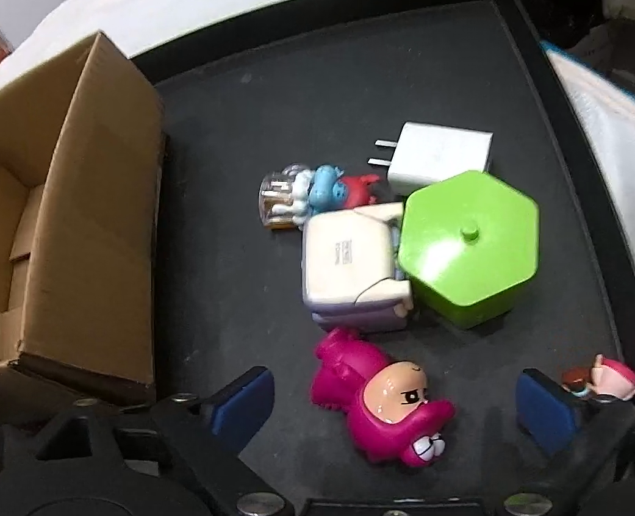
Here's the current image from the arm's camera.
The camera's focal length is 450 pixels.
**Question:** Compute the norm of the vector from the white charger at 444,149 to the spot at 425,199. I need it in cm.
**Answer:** 5.0 centimeters.

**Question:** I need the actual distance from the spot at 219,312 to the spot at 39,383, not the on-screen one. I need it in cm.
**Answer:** 10.1 centimeters.

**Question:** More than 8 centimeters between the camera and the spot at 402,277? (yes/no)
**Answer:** Yes.

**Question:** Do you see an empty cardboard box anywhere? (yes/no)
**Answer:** Yes.

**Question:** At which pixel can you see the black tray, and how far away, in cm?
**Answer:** 322,63, 28.4 centimeters

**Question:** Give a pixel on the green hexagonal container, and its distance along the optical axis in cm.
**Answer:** 468,240, 15.7 centimeters

